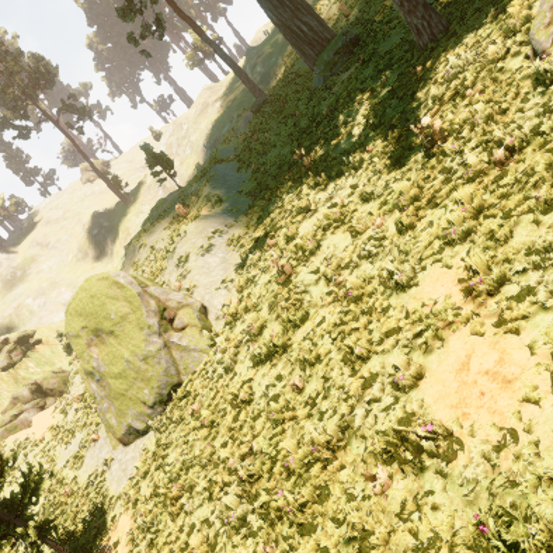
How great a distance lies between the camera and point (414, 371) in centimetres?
630

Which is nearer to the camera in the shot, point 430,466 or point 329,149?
point 430,466

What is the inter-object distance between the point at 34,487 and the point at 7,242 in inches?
2890

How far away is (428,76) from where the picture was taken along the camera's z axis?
1365cm

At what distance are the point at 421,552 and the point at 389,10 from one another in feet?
74.8

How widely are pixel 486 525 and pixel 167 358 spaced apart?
37.3 ft

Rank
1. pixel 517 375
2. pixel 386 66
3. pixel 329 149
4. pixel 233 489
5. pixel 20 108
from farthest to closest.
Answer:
pixel 20 108, pixel 386 66, pixel 329 149, pixel 233 489, pixel 517 375

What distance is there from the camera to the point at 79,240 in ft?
178

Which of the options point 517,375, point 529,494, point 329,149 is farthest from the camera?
point 329,149

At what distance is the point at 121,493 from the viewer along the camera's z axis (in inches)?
527

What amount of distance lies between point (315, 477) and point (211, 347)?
784cm

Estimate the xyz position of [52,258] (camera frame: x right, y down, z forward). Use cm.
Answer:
(-2837, -195, 5664)

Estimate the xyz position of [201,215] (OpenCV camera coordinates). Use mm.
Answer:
(-3321, -2557, 20028)

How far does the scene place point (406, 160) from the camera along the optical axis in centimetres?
1177

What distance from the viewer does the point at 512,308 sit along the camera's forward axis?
5.96 metres

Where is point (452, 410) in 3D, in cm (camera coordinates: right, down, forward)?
(217, 168, 544)

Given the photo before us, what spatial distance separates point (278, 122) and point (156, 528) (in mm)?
20530

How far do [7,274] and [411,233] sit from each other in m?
62.1

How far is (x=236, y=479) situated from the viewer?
891cm

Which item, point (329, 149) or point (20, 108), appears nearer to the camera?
point (329, 149)

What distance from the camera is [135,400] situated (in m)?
14.1

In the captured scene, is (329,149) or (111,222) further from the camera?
(111,222)

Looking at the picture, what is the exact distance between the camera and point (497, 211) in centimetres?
762
